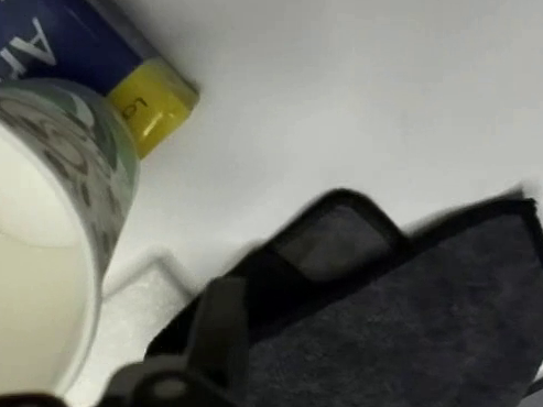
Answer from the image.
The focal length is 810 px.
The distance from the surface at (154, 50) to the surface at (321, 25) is 0.066 metres.
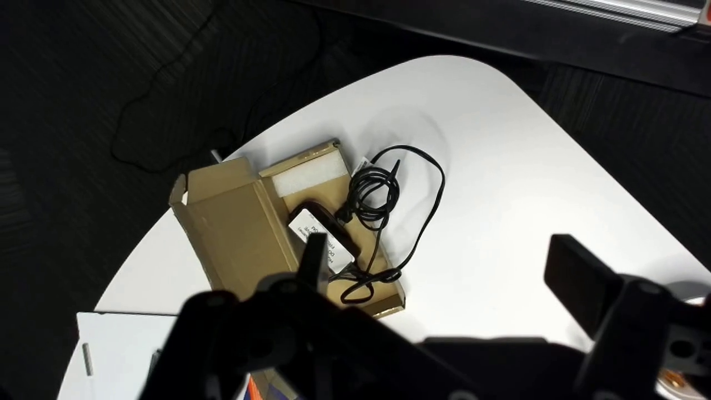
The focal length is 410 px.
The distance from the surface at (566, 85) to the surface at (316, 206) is 1.022 metres.
